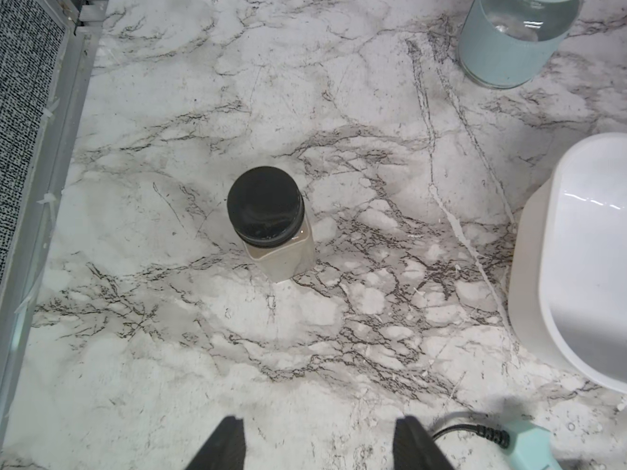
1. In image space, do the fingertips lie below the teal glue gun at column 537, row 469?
No.
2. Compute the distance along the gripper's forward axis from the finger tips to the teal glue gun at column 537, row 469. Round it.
About 7 cm.
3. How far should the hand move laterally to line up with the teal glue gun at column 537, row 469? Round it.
Right by 15 cm.
